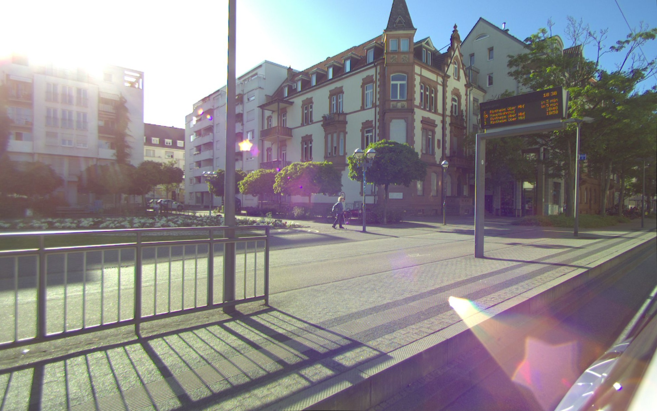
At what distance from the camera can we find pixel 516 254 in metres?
7.98

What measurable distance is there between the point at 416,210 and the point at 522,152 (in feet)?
34.8

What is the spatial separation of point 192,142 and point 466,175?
51885mm

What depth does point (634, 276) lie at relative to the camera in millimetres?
6920

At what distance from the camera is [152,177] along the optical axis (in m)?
28.4

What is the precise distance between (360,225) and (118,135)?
39681 millimetres

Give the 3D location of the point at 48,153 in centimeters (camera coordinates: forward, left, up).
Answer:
(4067, 3296, 551)

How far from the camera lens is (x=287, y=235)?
45.1 ft

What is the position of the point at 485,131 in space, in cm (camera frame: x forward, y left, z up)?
(778, -370, 155)

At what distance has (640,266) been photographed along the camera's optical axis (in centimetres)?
811

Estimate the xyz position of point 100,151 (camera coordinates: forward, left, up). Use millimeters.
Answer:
(43509, 28615, 6220)

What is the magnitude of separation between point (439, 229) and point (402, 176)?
18.5 feet

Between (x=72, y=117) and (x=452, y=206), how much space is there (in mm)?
45110

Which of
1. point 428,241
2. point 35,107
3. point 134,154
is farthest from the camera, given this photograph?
point 134,154

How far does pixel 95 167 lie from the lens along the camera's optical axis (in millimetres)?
37957

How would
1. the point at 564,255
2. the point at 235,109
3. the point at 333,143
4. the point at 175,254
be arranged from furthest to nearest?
the point at 333,143
the point at 175,254
the point at 564,255
the point at 235,109

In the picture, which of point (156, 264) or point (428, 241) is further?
point (428, 241)

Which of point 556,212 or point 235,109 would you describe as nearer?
point 235,109

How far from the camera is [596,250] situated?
336 inches

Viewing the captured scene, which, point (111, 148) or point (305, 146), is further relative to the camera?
point (111, 148)

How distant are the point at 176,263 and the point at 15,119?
51.8m

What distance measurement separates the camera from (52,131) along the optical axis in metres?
40.2

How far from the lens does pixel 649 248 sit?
1036 cm
